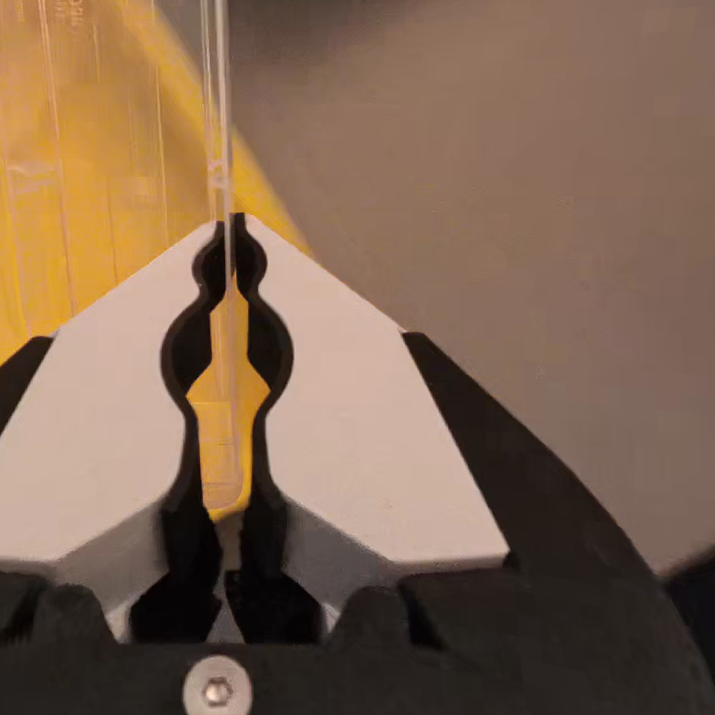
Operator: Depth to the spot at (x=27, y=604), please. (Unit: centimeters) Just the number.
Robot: 5.9
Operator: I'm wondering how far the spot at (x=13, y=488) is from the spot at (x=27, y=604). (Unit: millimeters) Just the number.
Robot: 15
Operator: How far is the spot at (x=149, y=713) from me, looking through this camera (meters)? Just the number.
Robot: 0.051
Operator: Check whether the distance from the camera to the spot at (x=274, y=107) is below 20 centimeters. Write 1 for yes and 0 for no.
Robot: 0
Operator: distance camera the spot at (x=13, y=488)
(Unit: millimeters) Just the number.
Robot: 68
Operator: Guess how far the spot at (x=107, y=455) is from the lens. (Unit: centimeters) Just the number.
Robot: 7.3
